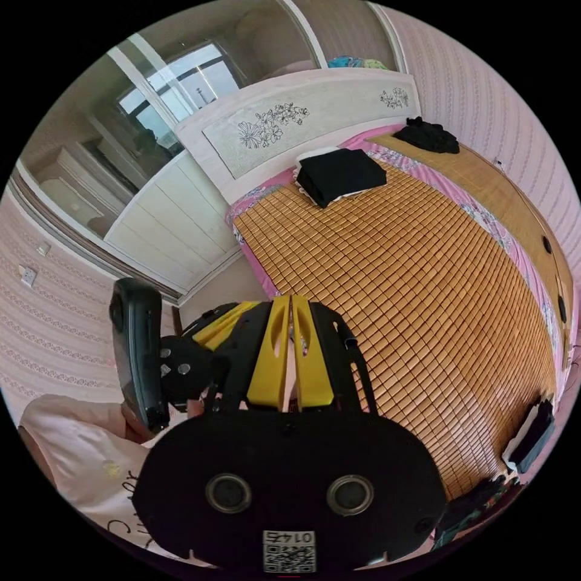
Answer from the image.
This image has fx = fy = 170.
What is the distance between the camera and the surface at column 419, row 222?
49.9 centimeters.
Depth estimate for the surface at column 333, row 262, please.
54.1 centimeters.
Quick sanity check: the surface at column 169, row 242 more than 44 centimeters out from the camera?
Yes.
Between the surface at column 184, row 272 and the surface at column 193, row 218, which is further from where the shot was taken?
The surface at column 184, row 272.
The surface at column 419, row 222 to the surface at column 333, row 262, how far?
39.1 centimeters.
